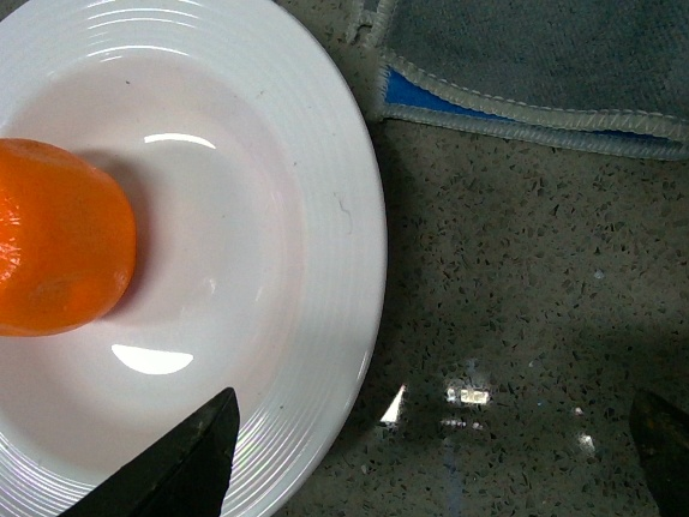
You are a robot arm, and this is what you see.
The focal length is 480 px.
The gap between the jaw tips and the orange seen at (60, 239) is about 13.8 cm.
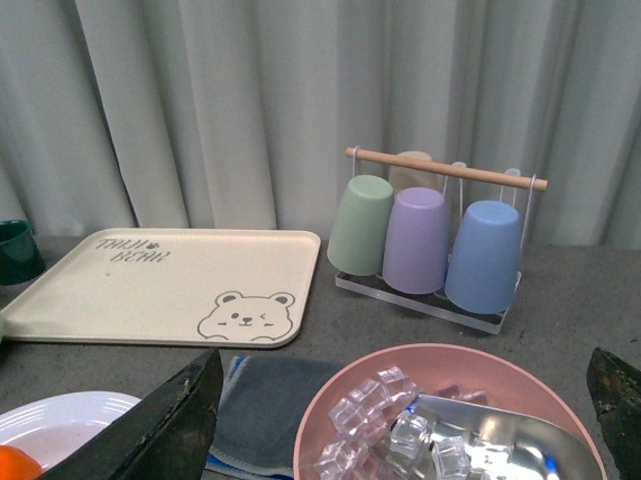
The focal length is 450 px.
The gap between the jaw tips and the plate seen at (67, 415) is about 42.3 cm.
